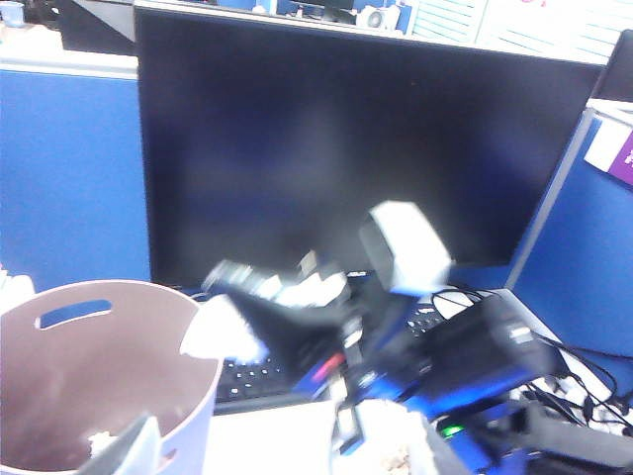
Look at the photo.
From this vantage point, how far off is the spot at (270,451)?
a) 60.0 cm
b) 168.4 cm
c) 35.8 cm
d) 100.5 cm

a

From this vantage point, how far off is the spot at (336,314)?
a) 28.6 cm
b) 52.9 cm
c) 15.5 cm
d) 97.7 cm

a

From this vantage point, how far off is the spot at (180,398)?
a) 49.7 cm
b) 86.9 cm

a

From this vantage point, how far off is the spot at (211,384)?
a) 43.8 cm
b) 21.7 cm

a

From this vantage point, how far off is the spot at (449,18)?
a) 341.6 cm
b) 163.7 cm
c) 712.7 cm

a

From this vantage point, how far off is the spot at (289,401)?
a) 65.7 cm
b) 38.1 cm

a

